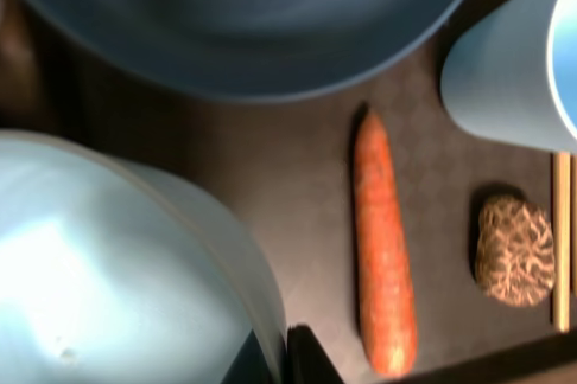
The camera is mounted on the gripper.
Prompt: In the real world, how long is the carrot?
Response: around 13.2 cm

